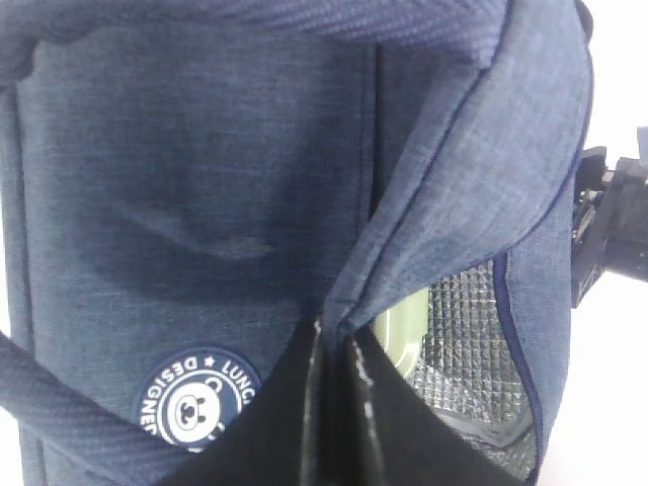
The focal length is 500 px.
which nearer the point at column 305, row 414 or the point at column 605, row 328 ... the point at column 305, row 414
which nearer the point at column 288, row 424 or the point at column 581, row 322 ... the point at column 288, row 424
which nearer the point at column 449, row 441 or the point at column 345, row 360 ... the point at column 449, row 441
direct distance the point at column 581, row 322–the point at column 345, row 360 ... 0.559 m
camera depth of the point at column 351, row 403 ... 0.090 m
d(the point at column 605, row 328, the point at column 288, row 424) ... 0.641 m
Euclidean the point at column 449, row 441–the point at column 305, row 414 ... 0.022 m
